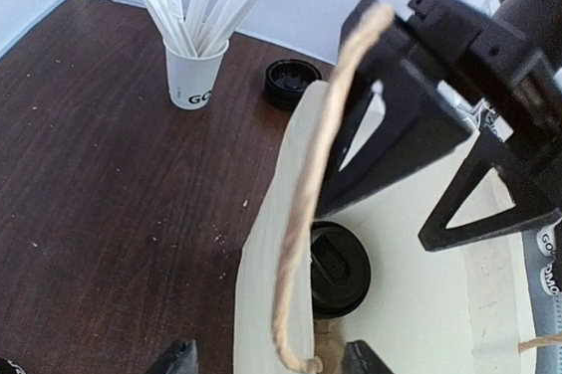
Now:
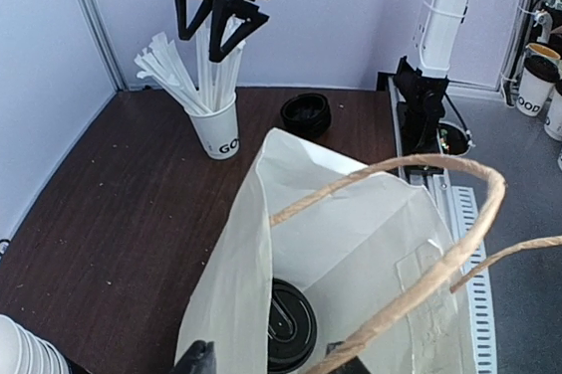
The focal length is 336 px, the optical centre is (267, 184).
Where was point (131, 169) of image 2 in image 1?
[74, 96]
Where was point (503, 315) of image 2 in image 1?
hidden
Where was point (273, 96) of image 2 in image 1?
[253, 48]
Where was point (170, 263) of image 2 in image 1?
[114, 231]
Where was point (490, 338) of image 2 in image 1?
hidden
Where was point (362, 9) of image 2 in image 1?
out of view
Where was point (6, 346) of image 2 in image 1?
out of view
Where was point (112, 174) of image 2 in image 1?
[49, 97]
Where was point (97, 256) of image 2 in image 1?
[21, 205]
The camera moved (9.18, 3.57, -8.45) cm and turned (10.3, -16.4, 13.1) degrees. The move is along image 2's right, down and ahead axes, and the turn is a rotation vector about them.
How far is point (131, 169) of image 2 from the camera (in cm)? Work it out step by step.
Match in image 1: (74, 96)
Lens distortion: too large to triangulate
Estimated depth ≈ 61.5 cm
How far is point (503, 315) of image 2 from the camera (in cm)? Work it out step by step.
Match in image 1: hidden, so can't triangulate
Estimated depth ≈ 34.1 cm
